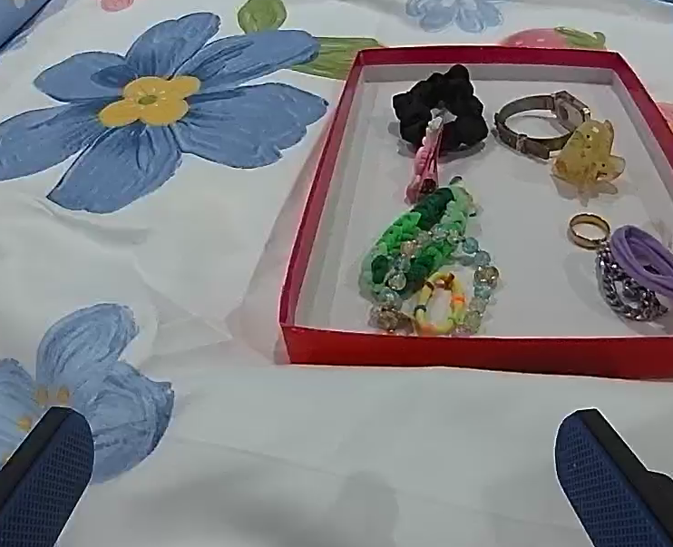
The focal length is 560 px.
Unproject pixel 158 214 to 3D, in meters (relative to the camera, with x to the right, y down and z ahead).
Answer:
(-0.101, -0.033, 0.305)

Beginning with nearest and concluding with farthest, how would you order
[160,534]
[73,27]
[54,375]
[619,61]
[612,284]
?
1. [160,534]
2. [54,375]
3. [612,284]
4. [619,61]
5. [73,27]

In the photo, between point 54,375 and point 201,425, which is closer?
point 201,425

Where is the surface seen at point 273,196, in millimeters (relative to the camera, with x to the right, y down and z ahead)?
(-36, -44, 317)

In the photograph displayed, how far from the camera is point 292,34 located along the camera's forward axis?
45.4 cm

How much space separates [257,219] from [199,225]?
0.032m

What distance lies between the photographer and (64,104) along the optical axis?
0.413 meters

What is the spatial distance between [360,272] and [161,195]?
0.439ft

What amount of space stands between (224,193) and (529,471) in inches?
9.02

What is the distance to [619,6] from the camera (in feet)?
1.444

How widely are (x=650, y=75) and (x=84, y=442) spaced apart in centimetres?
45.7

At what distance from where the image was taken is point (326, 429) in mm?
171

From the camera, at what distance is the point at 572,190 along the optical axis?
301 millimetres

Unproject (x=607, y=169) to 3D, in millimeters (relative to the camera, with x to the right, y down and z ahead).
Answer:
(153, -58, 286)

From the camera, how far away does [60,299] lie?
0.816ft

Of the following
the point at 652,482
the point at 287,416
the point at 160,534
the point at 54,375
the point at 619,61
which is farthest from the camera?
the point at 619,61

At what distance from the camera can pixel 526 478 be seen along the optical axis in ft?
0.515

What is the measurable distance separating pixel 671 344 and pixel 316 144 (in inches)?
9.58

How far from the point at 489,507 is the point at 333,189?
200 mm

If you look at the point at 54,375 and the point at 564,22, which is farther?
the point at 564,22

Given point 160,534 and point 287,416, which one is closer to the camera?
point 160,534

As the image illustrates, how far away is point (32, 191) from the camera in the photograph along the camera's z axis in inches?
13.06

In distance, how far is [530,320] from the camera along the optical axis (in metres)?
0.238
